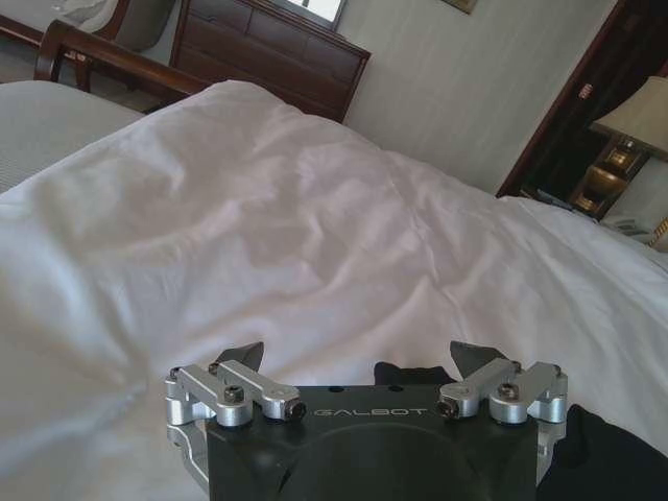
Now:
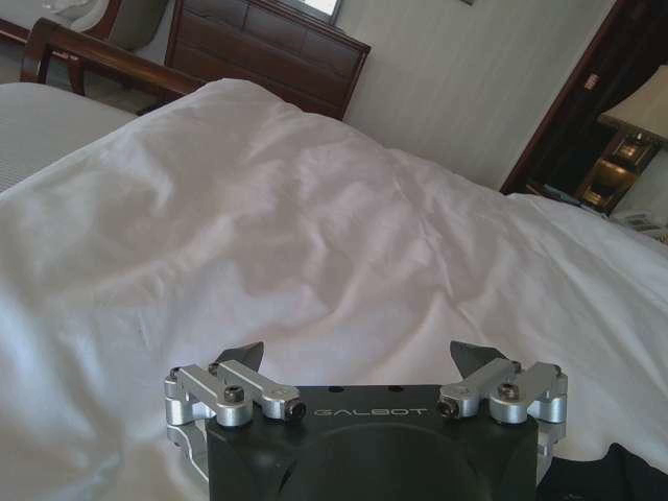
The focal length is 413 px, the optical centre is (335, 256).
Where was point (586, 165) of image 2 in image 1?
[578, 172]
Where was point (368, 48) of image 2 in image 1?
[368, 54]
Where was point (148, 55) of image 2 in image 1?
[154, 56]
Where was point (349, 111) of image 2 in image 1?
[348, 114]
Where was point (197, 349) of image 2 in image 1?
[210, 306]
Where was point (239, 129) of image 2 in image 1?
[243, 127]
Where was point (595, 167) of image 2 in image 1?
[587, 174]
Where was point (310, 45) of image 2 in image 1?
[312, 50]
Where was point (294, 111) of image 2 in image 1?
[295, 112]
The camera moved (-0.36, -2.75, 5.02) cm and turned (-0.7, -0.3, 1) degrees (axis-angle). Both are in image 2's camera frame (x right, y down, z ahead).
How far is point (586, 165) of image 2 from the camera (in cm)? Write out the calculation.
Same point in image 1: (578, 172)
Lens distortion: small
Without the rotation = (578, 172) rotated by (0.7, 0.3, -1) degrees = (580, 162)
Disparity in x = 580 − 586 = -6 px, too small to triangulate
Depth by eye ≈ 321.8 cm
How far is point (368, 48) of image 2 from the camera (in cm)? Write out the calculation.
Same point in image 1: (368, 54)
Lens distortion: small
Without the rotation = (368, 54) rotated by (0.7, 0.3, -1) degrees = (367, 47)
Disparity in x = 367 − 368 = -1 px, too small to triangulate
Depth by eye ≈ 254.2 cm
